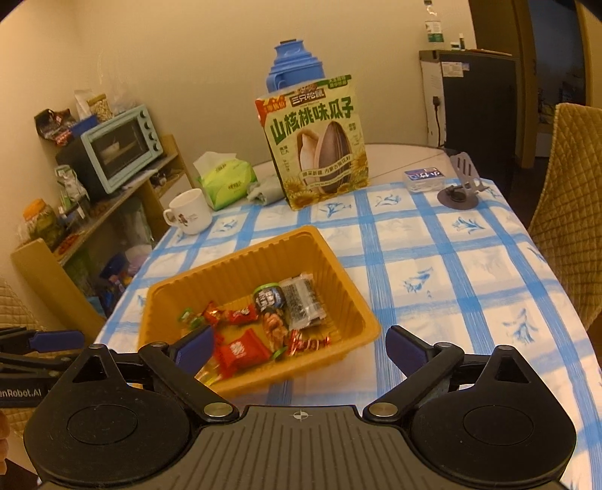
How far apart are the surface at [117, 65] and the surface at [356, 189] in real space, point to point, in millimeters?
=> 1397 mm
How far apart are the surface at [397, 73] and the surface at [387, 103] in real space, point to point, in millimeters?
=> 146 mm
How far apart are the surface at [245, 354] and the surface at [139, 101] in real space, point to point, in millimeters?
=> 1430 mm
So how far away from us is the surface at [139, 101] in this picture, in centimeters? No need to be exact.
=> 110 cm
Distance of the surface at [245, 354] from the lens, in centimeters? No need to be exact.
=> 31 cm
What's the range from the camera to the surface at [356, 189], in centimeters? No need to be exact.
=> 60 cm
